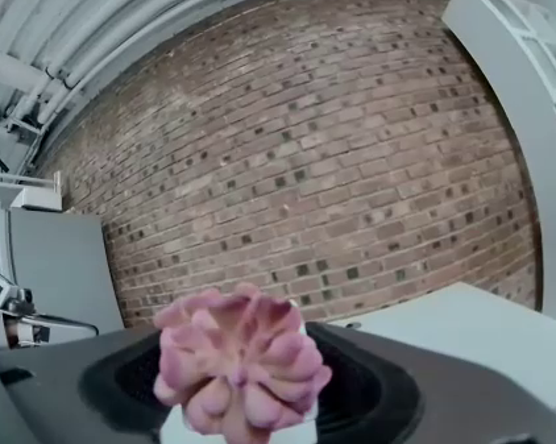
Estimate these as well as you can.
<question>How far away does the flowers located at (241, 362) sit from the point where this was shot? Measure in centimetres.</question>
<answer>6.3cm</answer>
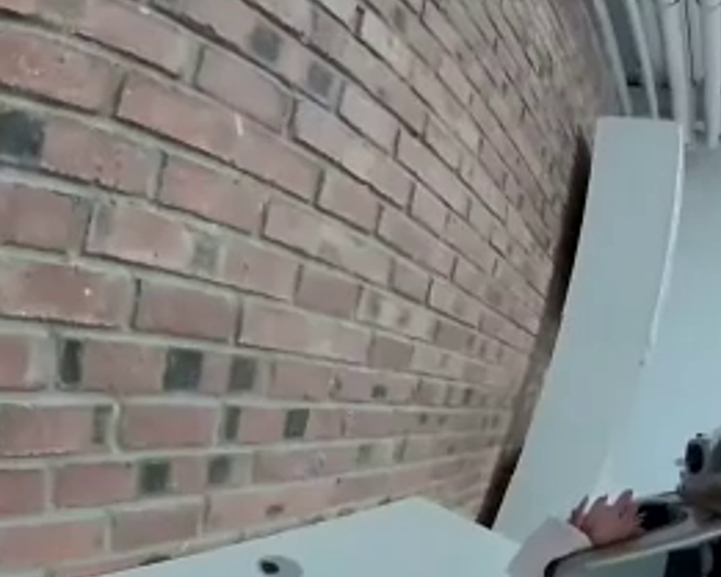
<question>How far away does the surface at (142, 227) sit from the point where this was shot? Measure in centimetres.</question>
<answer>35.2cm</answer>
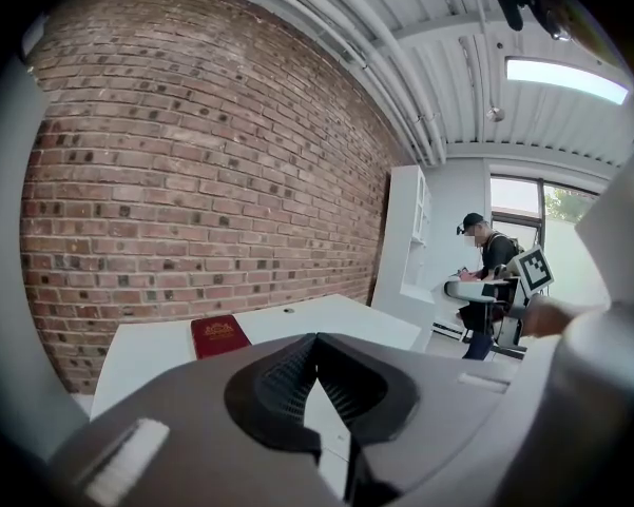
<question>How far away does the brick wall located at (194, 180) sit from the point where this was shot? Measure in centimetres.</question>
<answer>46.6cm</answer>
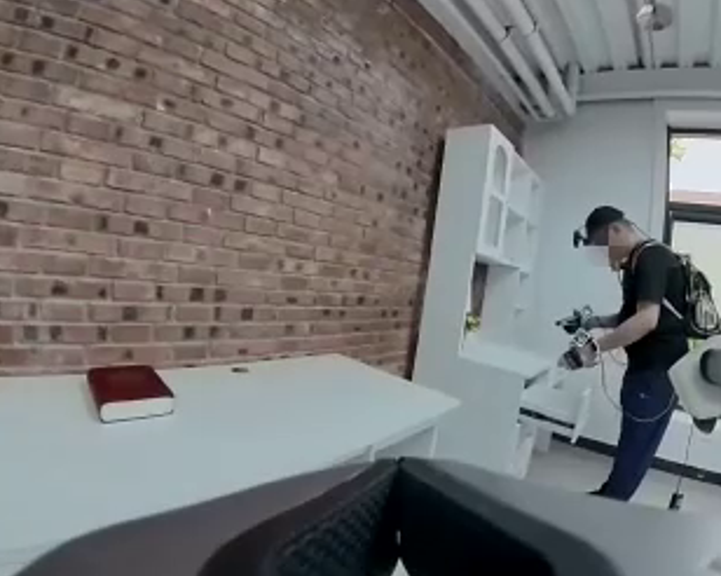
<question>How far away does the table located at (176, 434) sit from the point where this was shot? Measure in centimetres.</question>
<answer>66.1cm</answer>
